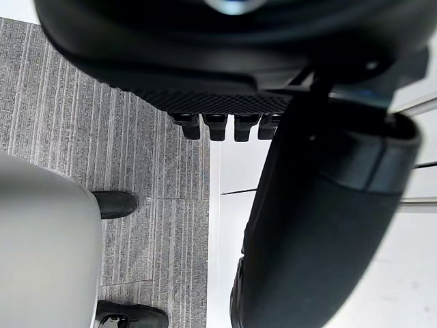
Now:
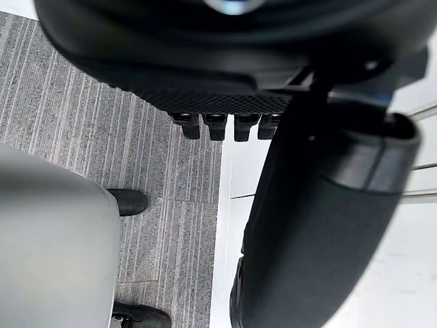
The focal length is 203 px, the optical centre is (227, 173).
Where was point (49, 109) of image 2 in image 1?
[24, 112]
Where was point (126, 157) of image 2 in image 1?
[110, 157]
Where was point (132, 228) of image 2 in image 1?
[121, 230]
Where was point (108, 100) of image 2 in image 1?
[86, 98]
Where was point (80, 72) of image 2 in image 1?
[54, 71]
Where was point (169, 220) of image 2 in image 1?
[160, 219]
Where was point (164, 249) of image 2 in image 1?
[156, 249]
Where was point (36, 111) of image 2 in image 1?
[11, 115]
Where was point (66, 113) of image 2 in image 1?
[43, 115]
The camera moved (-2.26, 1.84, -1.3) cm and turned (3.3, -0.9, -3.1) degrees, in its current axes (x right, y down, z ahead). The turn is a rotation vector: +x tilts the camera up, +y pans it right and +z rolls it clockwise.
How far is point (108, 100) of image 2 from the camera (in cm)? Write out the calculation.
In image 1: (86, 98)
Lens distortion: small
With the camera's turn undone = (86, 98) rotated by (-3.3, 0.9, 3.1) degrees = (97, 105)
Shift in x = 97 − 108 = -11 px
Pixels from centre = 97 − 227 = -130 px
Depth = (focal length × move right − pixels from centre × move ahead) / shift = (203 × (-2.26) − (-130) × (-1.3)) / (-11) = (-458.78 − 169) / (-11) = -627.78 / (-11) = 57.1 cm
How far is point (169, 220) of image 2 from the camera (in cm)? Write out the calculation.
In image 1: (160, 219)
Lens distortion: small
With the camera's turn undone = (160, 219) rotated by (-3.3, 0.9, 3.1) degrees = (160, 228)
Shift in x = 160 − 169 = -9 px, too small to triangulate
Depth ≈ 58.3 cm
